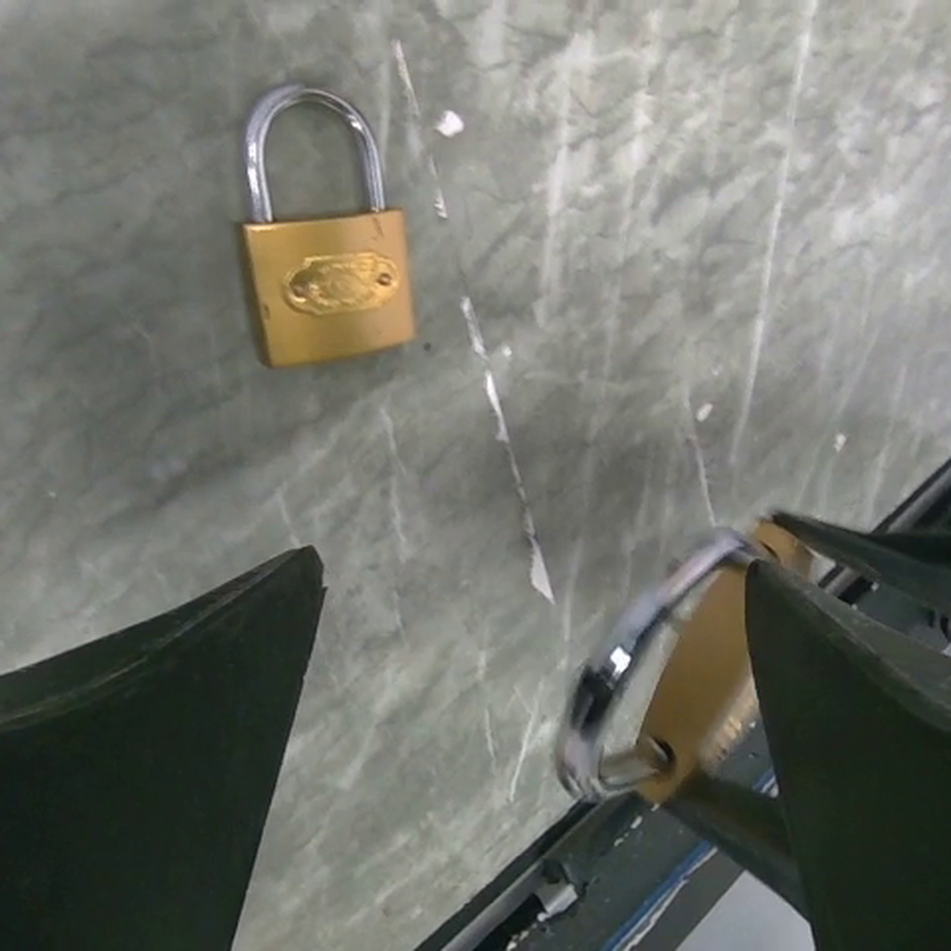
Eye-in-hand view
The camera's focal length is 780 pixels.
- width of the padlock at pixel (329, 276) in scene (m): 0.03
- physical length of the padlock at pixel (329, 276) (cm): 6
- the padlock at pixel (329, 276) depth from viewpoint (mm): 169
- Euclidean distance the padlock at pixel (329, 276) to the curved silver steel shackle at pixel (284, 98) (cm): 4
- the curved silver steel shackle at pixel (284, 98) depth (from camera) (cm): 16
